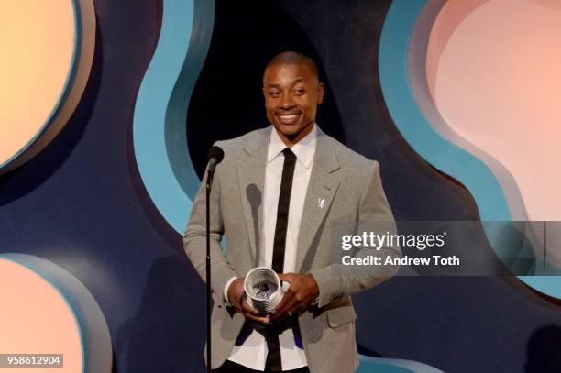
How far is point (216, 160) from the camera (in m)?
5.39
